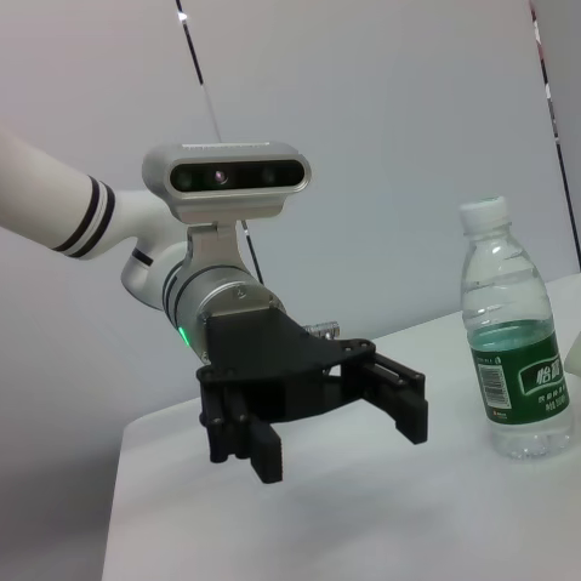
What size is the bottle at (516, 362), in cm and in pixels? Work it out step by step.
Actual size ≈ 17.7 cm
Opposite edges: (483, 200), (536, 456)
Apparent size = √((536 − 483)² + (456 − 200)²) = 261 px
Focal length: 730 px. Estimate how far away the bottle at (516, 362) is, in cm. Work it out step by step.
Distance from the camera = focal length × actual size ÷ apparent size = 730 × 17.7 ÷ 261 = 49.5 cm
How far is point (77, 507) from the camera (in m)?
0.850
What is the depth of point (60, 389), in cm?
82.5
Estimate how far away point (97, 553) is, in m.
0.860
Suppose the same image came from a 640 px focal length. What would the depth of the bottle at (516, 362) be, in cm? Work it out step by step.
Distance from the camera = focal length × actual size ÷ apparent size = 640 × 17.7 ÷ 261 = 43.4 cm
